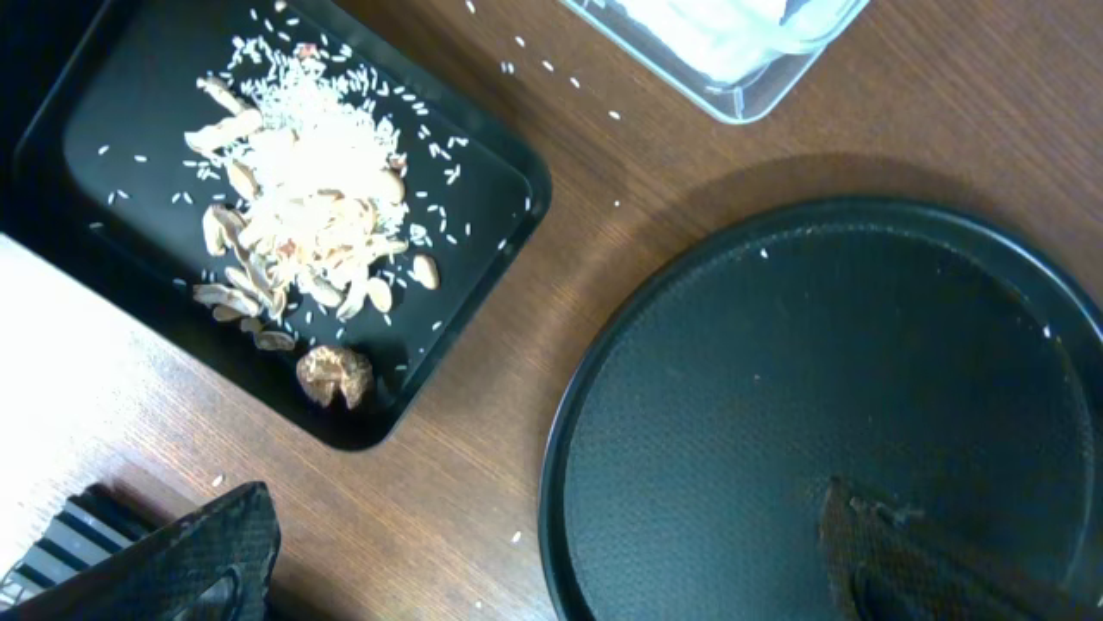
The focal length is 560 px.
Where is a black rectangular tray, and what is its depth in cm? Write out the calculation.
Position in the image: (124, 102)
Edge pixels: (75, 53), (466, 321)
Apparent size = √((466 − 75)² + (321 − 53)²) = 474 px
Physical size ≈ 25.8 cm
Distance from the camera = focal length × physical size / apparent size = 560 × 25.8 / 474 = 30.5 cm
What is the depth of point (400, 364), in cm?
32.8
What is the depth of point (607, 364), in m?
0.330
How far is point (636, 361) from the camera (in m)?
0.331
